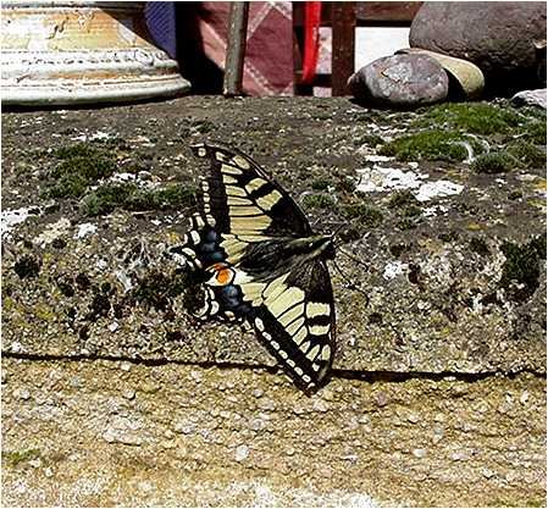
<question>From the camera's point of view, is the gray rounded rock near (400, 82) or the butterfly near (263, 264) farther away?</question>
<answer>gray rounded rock</answer>
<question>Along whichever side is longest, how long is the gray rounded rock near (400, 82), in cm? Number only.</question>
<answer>3.4</answer>
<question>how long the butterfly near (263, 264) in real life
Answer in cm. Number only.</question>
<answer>7.2</answer>
